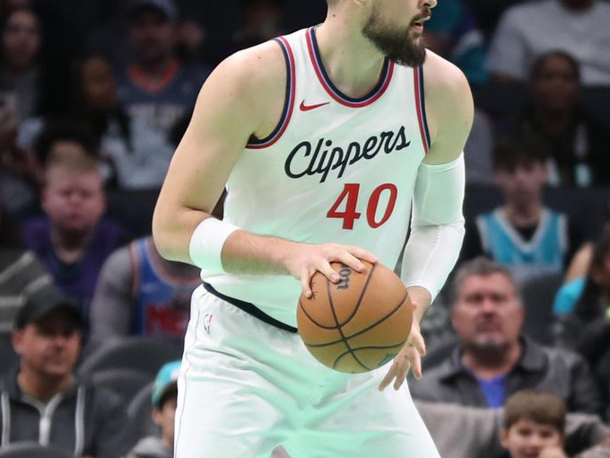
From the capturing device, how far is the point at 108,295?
50.2ft

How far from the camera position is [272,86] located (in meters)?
7.67

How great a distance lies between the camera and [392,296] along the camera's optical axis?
713 cm

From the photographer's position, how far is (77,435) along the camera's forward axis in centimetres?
1227

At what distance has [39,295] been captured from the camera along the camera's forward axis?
41.7ft

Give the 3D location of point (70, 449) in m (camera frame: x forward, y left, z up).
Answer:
(12.16, 1.00, -0.94)

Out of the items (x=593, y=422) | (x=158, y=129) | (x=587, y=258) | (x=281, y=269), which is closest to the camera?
(x=281, y=269)

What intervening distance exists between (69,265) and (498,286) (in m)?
3.75

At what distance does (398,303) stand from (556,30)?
12.3 meters

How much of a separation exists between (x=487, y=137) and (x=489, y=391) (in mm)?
5059

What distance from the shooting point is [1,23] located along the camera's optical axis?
1895cm

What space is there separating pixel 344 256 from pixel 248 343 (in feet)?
3.50

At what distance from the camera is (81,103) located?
60.0 ft

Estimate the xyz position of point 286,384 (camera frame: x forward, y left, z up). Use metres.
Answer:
(7.89, 0.05, -0.43)

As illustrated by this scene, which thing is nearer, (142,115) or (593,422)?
(593,422)

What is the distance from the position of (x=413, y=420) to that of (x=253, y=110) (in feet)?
3.43

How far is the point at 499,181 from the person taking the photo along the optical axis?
16.2 metres

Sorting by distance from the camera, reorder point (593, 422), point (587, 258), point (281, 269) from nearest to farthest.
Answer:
point (281, 269)
point (593, 422)
point (587, 258)

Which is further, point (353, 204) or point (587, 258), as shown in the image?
point (587, 258)

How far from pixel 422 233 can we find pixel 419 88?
664mm

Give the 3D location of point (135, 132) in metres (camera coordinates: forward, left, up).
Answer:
(18.20, 1.08, 0.61)

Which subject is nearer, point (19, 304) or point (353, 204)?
point (353, 204)

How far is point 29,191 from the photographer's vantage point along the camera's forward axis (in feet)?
58.2
